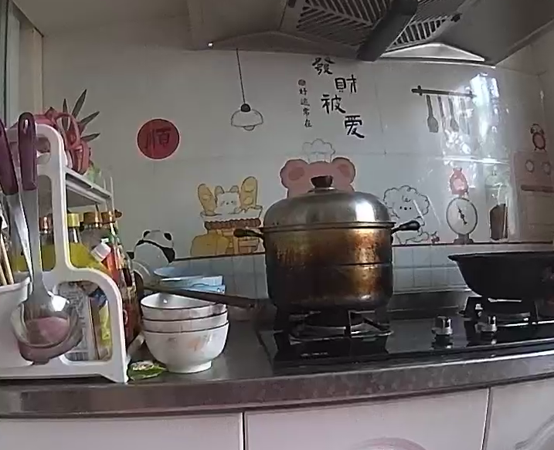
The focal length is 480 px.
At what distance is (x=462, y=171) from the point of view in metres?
1.280

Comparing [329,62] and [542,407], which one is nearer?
[542,407]

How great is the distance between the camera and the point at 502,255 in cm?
87.8

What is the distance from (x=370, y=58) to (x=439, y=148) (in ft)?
0.995

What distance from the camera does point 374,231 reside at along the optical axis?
0.861m

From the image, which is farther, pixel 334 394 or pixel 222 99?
pixel 222 99

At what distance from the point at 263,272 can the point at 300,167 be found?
0.286 metres

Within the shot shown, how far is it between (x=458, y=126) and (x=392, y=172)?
0.266 metres

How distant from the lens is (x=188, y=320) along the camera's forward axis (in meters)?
0.649

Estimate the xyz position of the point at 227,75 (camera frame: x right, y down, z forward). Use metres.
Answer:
(-0.114, -0.396, 1.205)

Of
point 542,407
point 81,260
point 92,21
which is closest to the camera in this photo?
point 81,260

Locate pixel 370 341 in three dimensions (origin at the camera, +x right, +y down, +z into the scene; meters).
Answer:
(0.166, 0.194, 0.797)

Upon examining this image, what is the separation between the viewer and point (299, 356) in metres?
0.728

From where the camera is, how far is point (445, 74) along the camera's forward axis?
129.3 cm

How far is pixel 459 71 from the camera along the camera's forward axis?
1301 mm

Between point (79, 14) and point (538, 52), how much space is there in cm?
135.5

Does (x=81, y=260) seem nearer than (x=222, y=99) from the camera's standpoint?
Yes

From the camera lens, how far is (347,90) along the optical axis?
4.086 feet

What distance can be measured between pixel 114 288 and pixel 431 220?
910mm

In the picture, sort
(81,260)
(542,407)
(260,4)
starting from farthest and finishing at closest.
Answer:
(260,4) → (542,407) → (81,260)

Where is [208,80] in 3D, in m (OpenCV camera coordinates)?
(-0.163, -0.381, 1.198)

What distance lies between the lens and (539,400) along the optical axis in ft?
2.349

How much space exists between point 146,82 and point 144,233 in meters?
0.400
